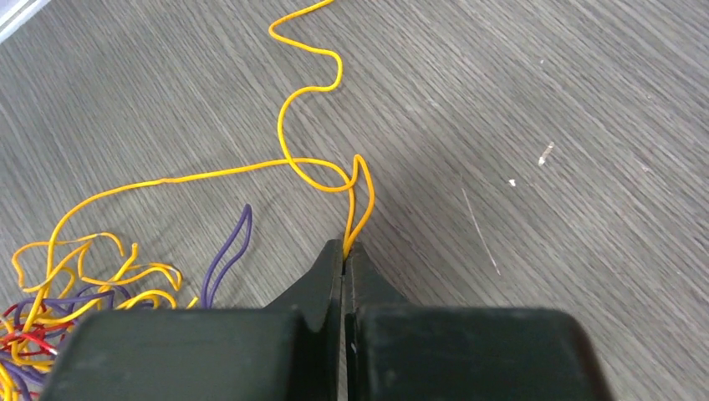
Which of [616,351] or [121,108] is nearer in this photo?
[616,351]

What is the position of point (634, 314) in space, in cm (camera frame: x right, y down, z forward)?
(10.4, 4.0, 13.1)

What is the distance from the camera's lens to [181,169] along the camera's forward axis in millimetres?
175

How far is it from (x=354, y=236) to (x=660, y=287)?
11.6 cm

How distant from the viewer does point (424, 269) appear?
0.483 feet

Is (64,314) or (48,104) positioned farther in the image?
(48,104)

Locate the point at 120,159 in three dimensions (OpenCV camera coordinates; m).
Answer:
(-0.117, -0.023, 0.183)

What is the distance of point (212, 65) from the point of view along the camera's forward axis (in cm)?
18.1

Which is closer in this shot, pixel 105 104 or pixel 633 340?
pixel 633 340

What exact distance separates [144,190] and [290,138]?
7.9 centimetres

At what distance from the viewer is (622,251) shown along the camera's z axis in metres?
0.135

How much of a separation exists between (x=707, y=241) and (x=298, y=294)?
0.149m

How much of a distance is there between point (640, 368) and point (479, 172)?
0.091 meters

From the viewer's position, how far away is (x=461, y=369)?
0.031 meters

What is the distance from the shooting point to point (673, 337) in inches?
5.03

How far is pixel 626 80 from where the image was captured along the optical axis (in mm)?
144

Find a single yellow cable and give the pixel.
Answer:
(209, 174)

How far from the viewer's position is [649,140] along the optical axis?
13.9 centimetres
